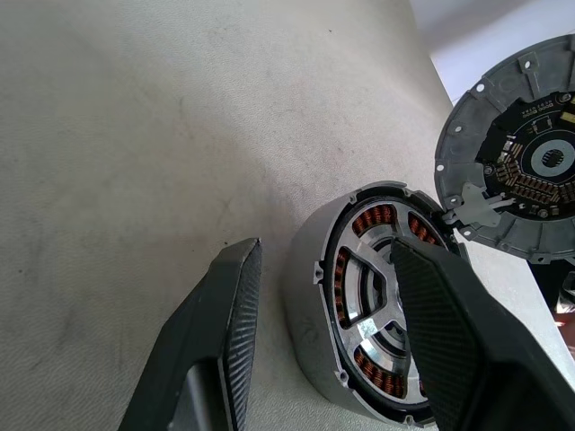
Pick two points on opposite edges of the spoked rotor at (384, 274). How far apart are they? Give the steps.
Real size ≈ 7.3 cm
Endpoints: (371, 388), (393, 200)
Size in the image = √((393 - 371)² + (388 - 200)²) = 189 px
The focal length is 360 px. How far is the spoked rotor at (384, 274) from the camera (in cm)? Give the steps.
Distance = focal length × real size / size in the image = 360 × 7.3 / 189 = 13.9 cm
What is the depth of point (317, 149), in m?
0.20
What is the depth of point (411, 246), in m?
0.09
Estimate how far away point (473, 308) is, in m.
0.07
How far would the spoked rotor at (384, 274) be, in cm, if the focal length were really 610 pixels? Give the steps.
Distance = focal length × real size / size in the image = 610 × 7.3 / 189 = 23.6 cm
